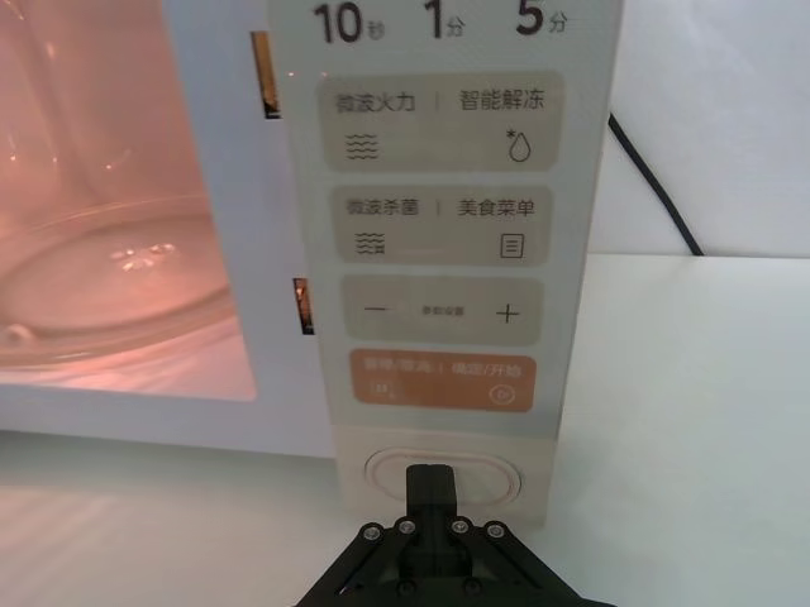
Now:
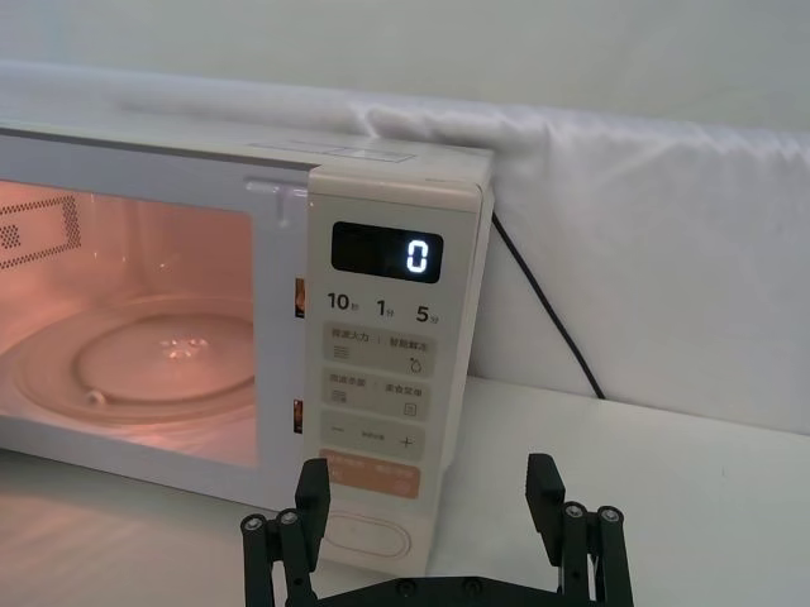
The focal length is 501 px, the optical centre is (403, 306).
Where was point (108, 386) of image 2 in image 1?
[37, 316]
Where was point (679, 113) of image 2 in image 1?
out of view
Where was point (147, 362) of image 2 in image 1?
[93, 280]
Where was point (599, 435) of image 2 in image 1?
[713, 298]
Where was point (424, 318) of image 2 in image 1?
[535, 23]
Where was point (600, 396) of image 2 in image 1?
[697, 253]
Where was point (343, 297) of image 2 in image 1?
[348, 11]
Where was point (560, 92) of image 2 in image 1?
out of view
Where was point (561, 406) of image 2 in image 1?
[651, 270]
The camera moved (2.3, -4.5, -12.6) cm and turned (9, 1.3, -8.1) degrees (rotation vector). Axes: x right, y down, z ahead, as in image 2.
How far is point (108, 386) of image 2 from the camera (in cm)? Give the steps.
Match in image 1: (37, 316)
Lens distortion: small
Without the rotation = (37, 316) rotated by (-9, -1.3, 8.1) degrees = (13, 342)
Parallax in x = 13 - 108 = -95 px
Pixels from centre = 13 - 403 = -390 px
Depth = (focal length × move right - pixels from centre × move ahead) / parallax = (501 × 2.3 - (-390) × (-12.6)) / (-95) = (1152.3 - 4914) / (-95) = -3761.7 / (-95) = 39.6 cm
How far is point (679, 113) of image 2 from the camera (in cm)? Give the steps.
Match in image 1: out of view, so can't triangulate
Estimated depth ≈ 50.7 cm
